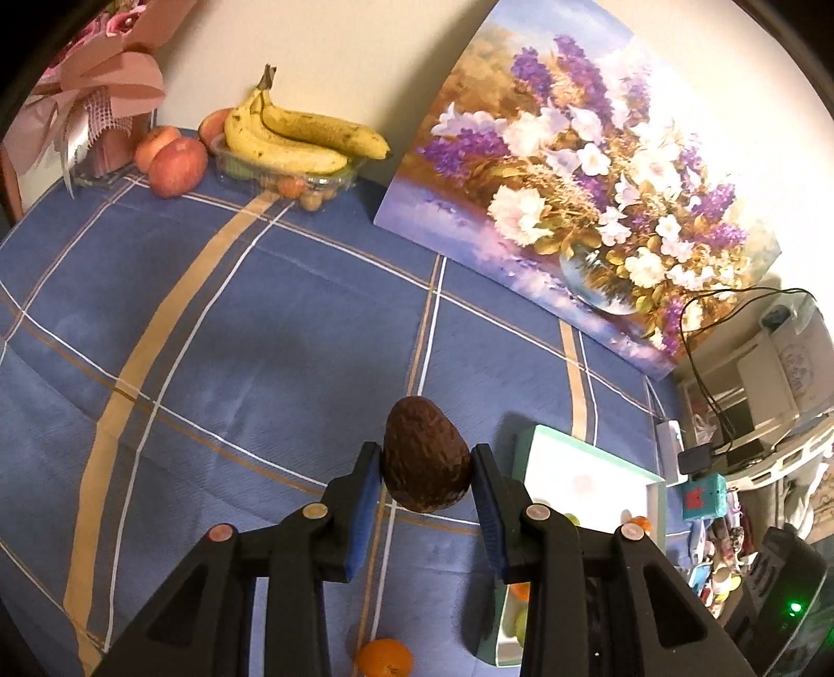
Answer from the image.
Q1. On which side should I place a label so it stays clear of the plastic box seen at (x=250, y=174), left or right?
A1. Right

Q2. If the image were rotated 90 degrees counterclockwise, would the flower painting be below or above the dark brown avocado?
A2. Above

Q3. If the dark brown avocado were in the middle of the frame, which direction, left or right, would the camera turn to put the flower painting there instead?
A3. Right

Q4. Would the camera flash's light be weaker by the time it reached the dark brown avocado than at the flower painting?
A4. No

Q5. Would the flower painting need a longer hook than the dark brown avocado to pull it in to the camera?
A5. Yes

